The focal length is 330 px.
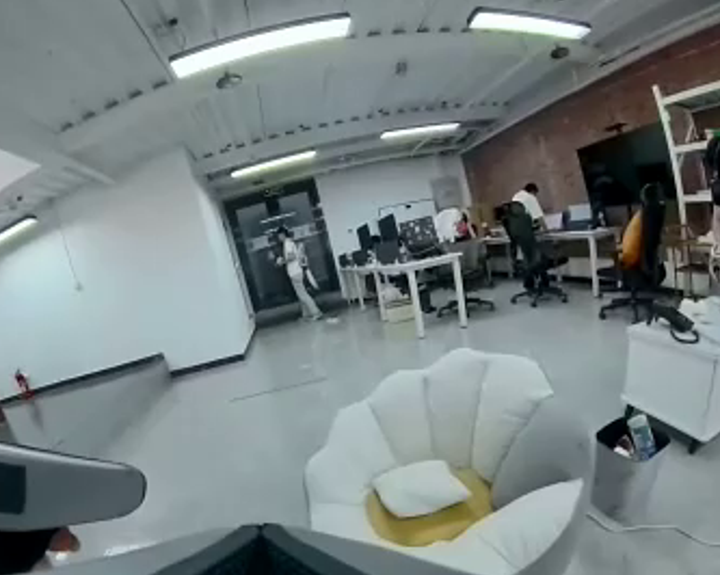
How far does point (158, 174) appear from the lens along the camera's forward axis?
3.629m

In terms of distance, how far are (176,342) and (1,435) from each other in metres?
2.323

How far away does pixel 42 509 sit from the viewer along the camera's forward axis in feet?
0.207

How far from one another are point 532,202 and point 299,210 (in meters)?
3.352

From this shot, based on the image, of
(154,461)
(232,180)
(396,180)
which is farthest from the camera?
(396,180)

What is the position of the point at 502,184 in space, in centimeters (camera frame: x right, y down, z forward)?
(255.4, -186.0, 598.2)

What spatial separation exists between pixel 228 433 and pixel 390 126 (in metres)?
4.812

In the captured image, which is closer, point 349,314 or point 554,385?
point 554,385

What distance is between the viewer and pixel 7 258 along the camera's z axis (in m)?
3.022

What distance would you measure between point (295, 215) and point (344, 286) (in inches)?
55.71

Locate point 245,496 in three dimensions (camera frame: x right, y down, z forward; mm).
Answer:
(-517, 995, 1280)

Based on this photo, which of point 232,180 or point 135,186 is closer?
point 135,186

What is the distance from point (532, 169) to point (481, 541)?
5791 millimetres

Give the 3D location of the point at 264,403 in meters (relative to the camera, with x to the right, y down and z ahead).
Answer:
(-0.739, 0.912, 2.399)

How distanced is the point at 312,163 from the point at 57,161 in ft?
12.379

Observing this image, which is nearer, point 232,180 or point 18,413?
point 18,413

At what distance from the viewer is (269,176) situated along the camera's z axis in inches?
204.14

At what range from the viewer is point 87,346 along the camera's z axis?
3334 millimetres

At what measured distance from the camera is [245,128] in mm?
4011

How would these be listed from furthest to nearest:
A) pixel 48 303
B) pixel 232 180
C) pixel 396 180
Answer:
pixel 396 180, pixel 232 180, pixel 48 303

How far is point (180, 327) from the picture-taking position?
3677 millimetres

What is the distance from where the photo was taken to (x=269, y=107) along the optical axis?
3676mm

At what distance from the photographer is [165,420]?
228.6 centimetres
